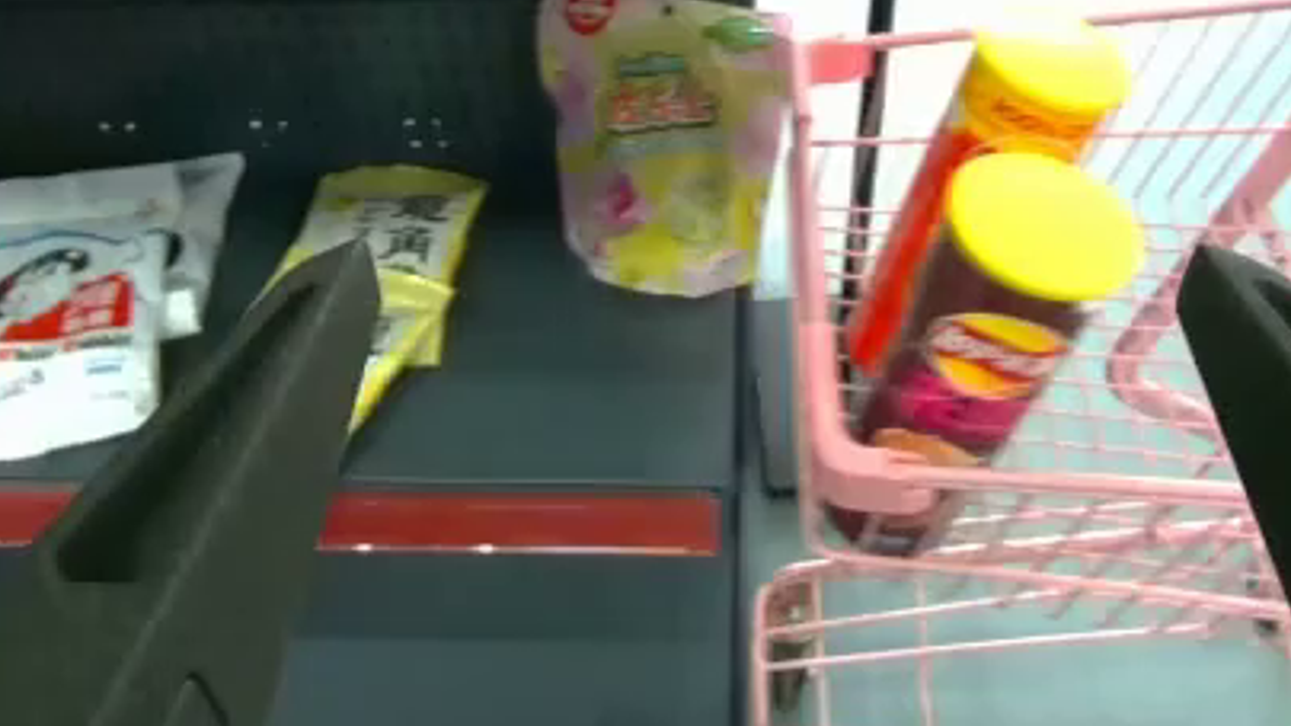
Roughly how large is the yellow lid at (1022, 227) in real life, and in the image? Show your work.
Real size: about 6.7 cm
Edges: (947, 227), (1136, 227)
Apparent size = 1136 - 947 = 189 px
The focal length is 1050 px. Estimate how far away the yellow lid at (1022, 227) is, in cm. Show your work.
Depth = focal length * real size / apparent size = 1050 * 6.7 / 189 = 37.2 cm
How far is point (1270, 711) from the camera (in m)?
1.095
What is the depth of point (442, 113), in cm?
79.9
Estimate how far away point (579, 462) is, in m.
0.676
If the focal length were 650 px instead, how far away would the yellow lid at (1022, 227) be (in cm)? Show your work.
Depth = focal length * real size / apparent size = 650 * 6.7 / 189 = 23.0 cm
